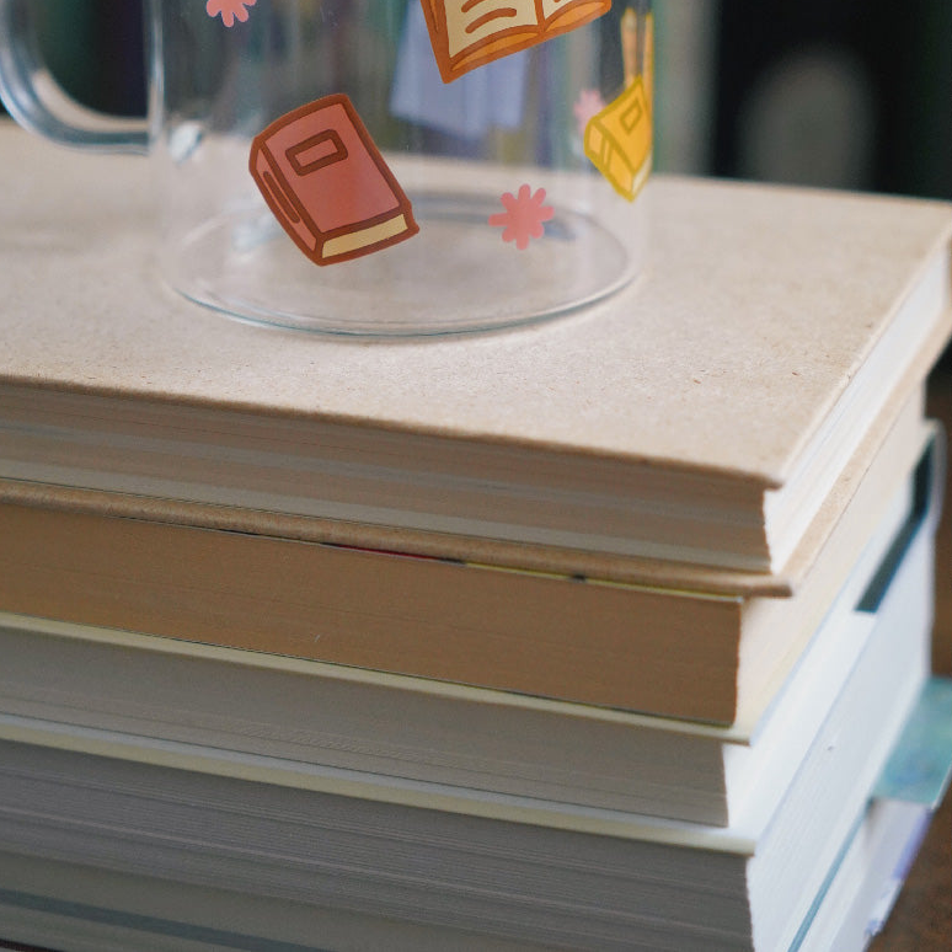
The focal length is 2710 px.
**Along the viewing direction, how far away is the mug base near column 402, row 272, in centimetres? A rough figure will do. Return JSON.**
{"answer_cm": 47}

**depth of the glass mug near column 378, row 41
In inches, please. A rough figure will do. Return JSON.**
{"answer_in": 18}

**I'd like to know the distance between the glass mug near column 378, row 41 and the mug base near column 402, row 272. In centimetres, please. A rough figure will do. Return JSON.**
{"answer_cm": 4}

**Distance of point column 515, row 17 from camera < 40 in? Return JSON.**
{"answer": true}

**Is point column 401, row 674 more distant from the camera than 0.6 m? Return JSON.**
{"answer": false}

